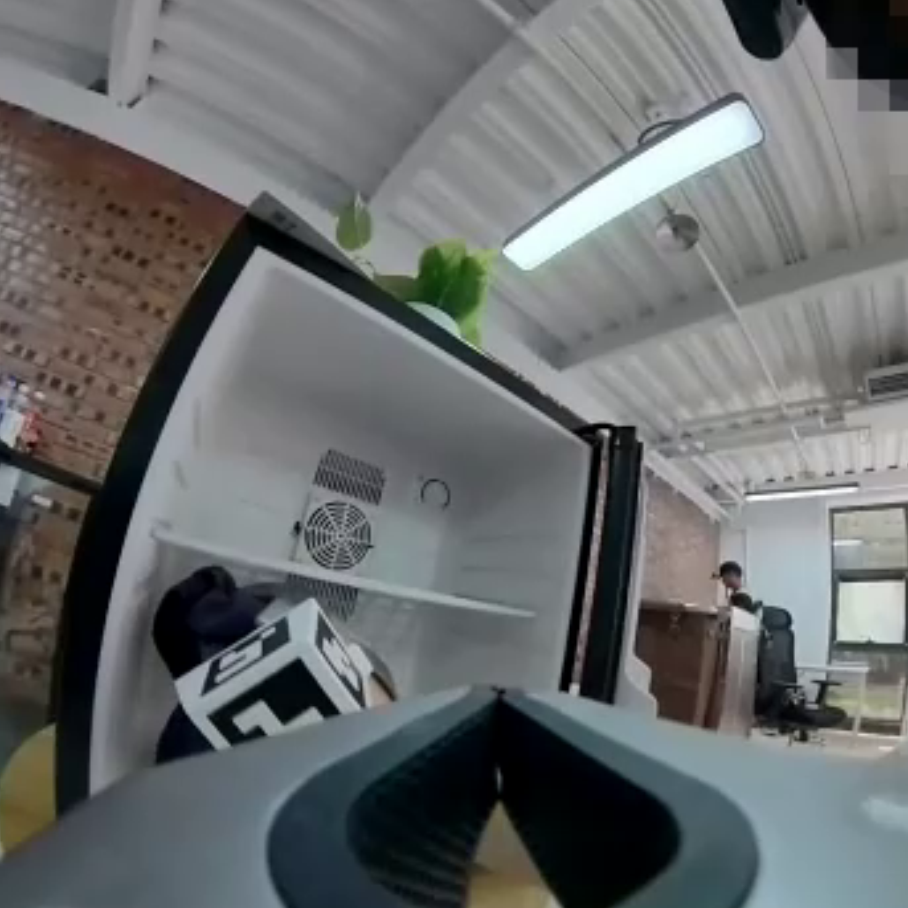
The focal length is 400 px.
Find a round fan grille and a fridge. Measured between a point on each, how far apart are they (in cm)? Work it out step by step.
Round fan grille: at (337, 528), depth ≈ 44.4 cm
Fridge: at (318, 443), depth ≈ 44.2 cm
Gap in the image plane ≈ 10.1 cm
Depth gap = 44.4 − 44.2 = 0.2 cm
Distance = √(gap in the image plane² + depth gap²) = √(10.1² + 0.2²) = 10.1 cm
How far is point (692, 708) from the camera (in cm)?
113.9
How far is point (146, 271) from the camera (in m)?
1.256
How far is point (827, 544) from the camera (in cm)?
342.1
